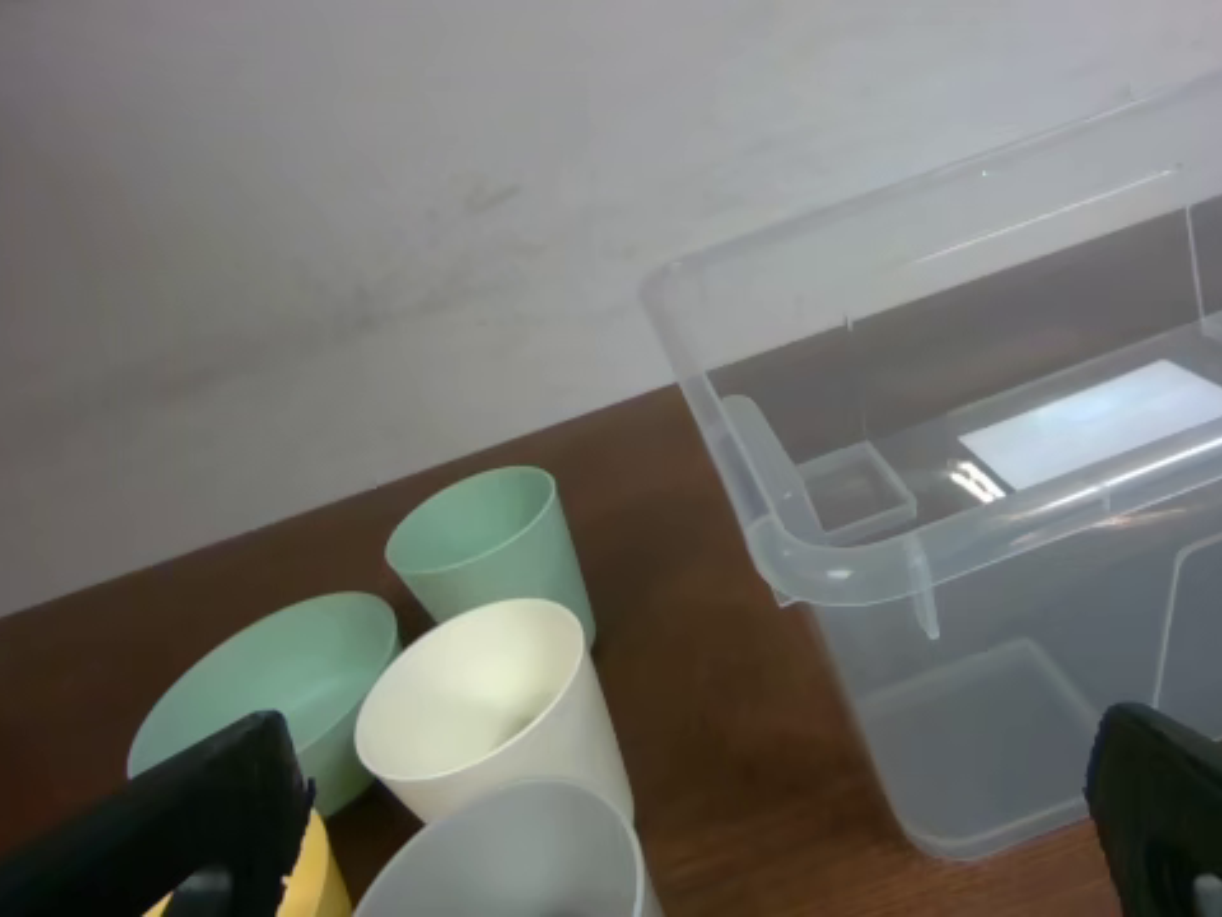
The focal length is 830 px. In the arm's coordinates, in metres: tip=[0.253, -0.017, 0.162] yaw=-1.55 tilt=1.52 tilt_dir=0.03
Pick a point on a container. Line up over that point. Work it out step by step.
Container: at (1101, 383)
Spot straight below the gripper: below the picture
Error right in the picture ≈ 0.178 m
Error up in the picture ≈ 0.348 m
Picture right, in the arm's axes = (cos(yaw), sin(yaw)) = (cos(-1.55), sin(-1.55)) = (0.021, -1.000)
Picture up, in the arm's axes = (-sin(yaw), cos(yaw)) = (1.000, 0.021)
Move = error right × picture right + error up × picture up = 0.178 × (0.021, -1.000) + 0.348 × (1.000, 0.021) = (0.352, -0.171) m
New position = tip + move = (0.253, -0.017) + (0.352, -0.171) = (0.605, -0.188) m
Distance to move = √(0.352² + (-0.171)²) = 0.391 m
Lined up to begin with (within 0.02 m)? 0.391 ≥ 0.02, so no
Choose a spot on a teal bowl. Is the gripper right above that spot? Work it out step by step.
Teal bowl: at (299, 666)
Spot straight below the gripper: below the picture
Error right in the picture ≈ -0.257 m
Error up in the picture ≈ 0.244 m
Picture right, in the arm's axes = (cos(yaw), sin(yaw)) = (cos(-1.55), sin(-1.55)) = (0.021, -1.000)
Picture up, in the arm's axes = (-sin(yaw), cos(yaw)) = (1.000, 0.021)
Move = error right × picture right + error up × picture up = -0.257 × (0.021, -1.000) + 0.244 × (1.000, 0.021) = (0.239, 0.262) m
New position = tip + move = (0.253, -0.017) + (0.239, 0.262) = (0.492, 0.245) m
Distance to move = √(0.239² + 0.262²) = 0.355 m
Lined up (within 0.02 m)? 0.355 ≥ 0.02, so no
